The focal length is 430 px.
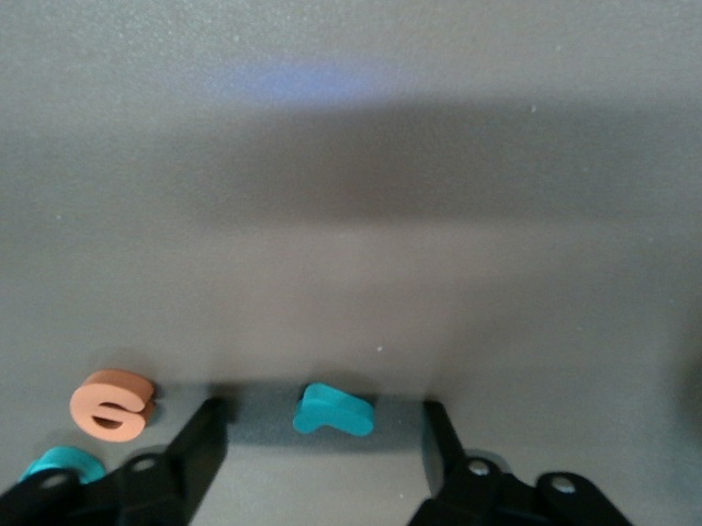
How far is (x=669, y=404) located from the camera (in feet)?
0.480

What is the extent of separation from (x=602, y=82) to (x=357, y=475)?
0.152 metres

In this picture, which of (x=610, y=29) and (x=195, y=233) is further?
(x=195, y=233)

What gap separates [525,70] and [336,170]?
0.054 metres

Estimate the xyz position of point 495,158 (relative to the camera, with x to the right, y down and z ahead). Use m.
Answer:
(0.038, -0.029, 0.114)

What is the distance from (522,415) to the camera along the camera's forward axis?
149 mm

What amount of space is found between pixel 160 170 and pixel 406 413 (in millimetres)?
112

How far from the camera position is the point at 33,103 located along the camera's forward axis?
0.111m

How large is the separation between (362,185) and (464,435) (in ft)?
0.324

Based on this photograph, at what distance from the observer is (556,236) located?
4.83 inches

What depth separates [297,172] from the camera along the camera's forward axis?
0.117 m

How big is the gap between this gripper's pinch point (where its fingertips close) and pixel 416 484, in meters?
0.044

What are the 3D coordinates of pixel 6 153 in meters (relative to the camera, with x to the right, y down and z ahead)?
(-0.097, -0.031, 0.117)

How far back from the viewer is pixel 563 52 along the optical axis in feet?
0.341

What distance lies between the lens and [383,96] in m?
0.109

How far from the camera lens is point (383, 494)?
0.167 m

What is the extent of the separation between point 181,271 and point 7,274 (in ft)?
0.183

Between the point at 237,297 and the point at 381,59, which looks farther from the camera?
the point at 237,297

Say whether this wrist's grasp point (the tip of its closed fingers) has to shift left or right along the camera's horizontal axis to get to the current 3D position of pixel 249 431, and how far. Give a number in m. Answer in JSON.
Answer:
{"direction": "left", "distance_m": 0.027}

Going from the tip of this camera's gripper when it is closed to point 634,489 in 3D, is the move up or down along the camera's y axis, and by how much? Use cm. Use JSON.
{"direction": "down", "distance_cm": 2.7}

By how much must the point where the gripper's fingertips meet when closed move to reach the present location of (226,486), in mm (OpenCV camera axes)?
(-40, 28, 3)

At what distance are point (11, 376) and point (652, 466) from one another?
23.5cm

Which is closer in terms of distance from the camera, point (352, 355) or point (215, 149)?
point (215, 149)

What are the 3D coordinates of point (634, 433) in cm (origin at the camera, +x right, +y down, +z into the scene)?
(10.1, 6.1, 15.2)

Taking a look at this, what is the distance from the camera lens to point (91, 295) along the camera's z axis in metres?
0.134
